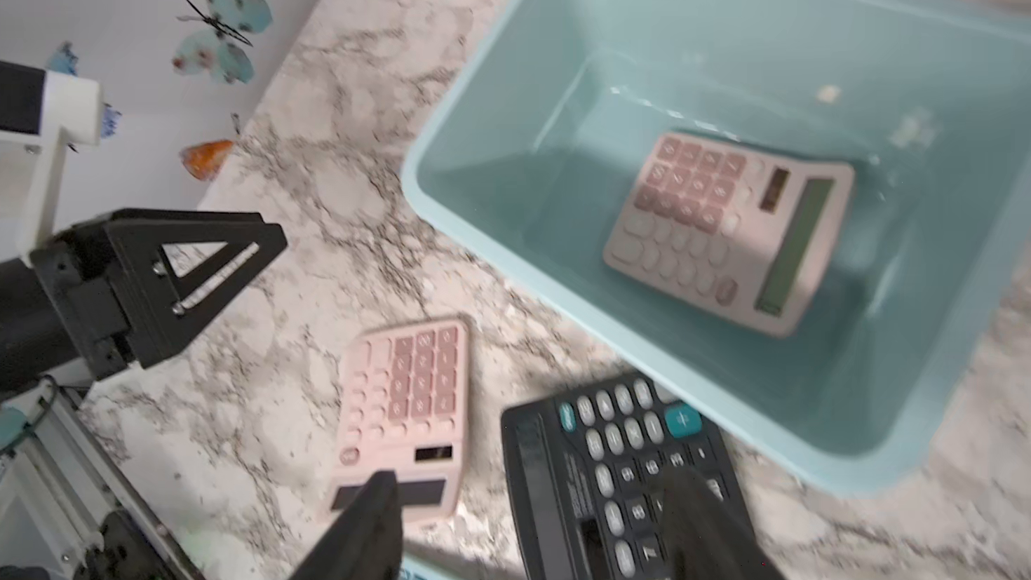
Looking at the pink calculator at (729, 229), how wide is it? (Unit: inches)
Somewhere near 5.6 in.
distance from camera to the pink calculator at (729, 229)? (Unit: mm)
Estimated at 339 mm.
